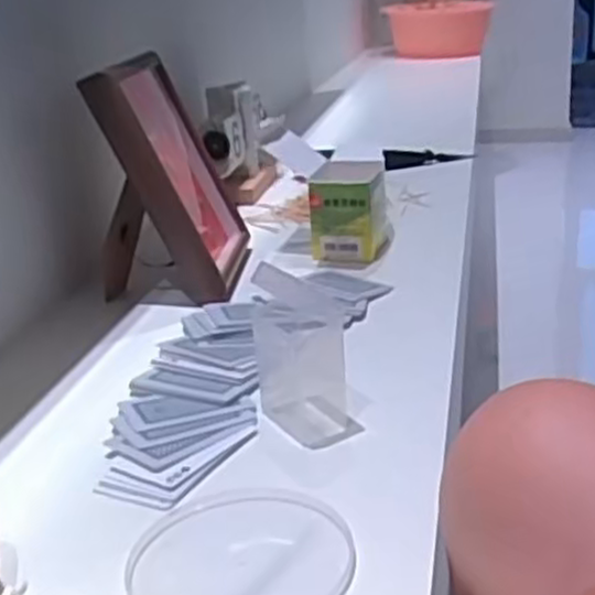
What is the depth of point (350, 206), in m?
0.853
